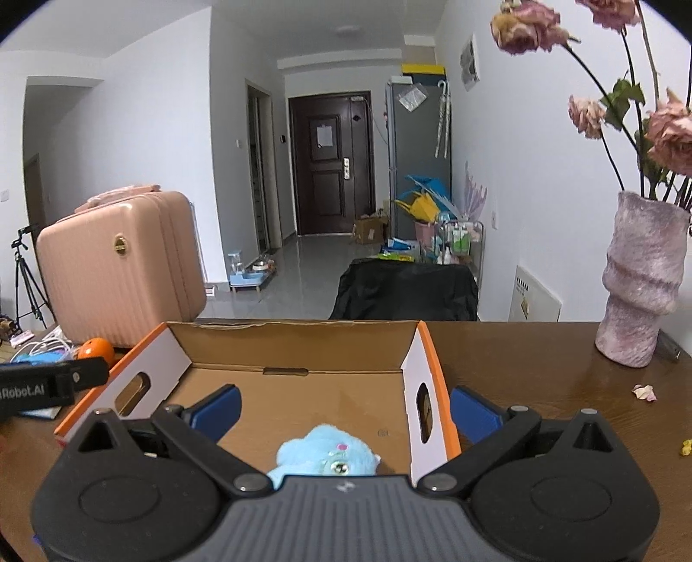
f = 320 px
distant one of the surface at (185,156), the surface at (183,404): the surface at (185,156)
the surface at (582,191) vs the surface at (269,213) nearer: the surface at (582,191)
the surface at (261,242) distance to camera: 3573mm
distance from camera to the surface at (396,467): 255mm
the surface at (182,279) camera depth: 443mm
